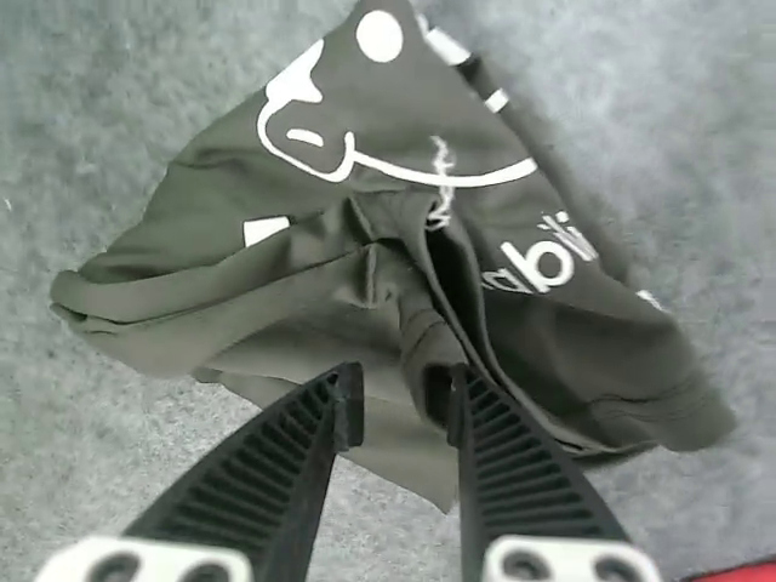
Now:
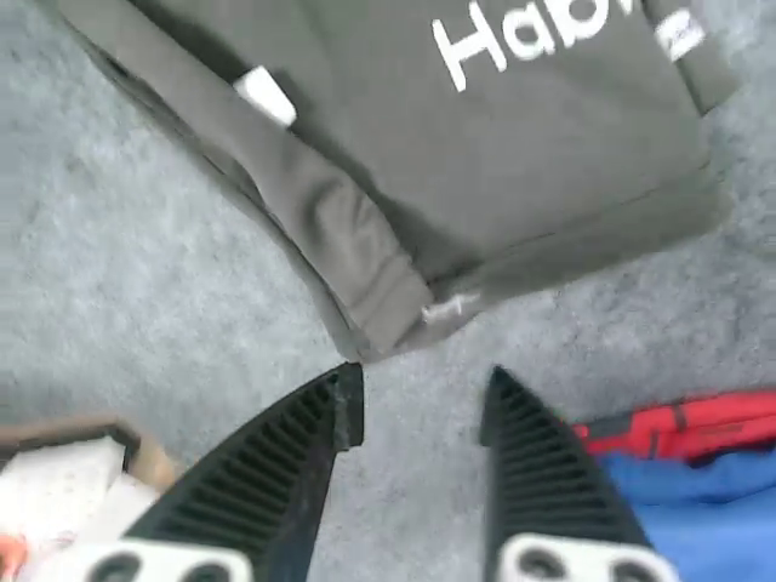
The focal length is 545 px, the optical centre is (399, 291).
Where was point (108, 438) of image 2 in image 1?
out of view
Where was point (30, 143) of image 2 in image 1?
[59, 419]
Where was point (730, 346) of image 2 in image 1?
[731, 523]
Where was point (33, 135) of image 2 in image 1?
[61, 412]
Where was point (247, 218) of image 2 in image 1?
hidden
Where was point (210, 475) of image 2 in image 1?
on the gripper
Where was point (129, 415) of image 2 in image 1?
out of view
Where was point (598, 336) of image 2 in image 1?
hidden
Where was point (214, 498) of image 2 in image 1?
on the gripper
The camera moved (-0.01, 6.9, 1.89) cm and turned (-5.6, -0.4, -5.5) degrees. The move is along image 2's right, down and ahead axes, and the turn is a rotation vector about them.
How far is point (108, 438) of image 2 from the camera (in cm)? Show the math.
Match in image 1: out of view, so can't triangulate
Depth by eye ≈ 24.9 cm
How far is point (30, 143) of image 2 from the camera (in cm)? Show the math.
Match in image 1: (59, 419)
Lens distortion: small
With the camera's turn undone = (59, 419) rotated by (5.6, 0.4, 5.5) degrees = (61, 331)
Disparity in y = 331 − 143 = 188 px
Pixels from centre = 331 − 291 = 40 px
Depth = (focal length × move down − pixels from centre × move ahead) / disparity = (545 × 6.9 − 40 × 1.89) / 188 = (3760.5 − 75.6) / 188 = 3684.9 / 188 = 19.6 cm
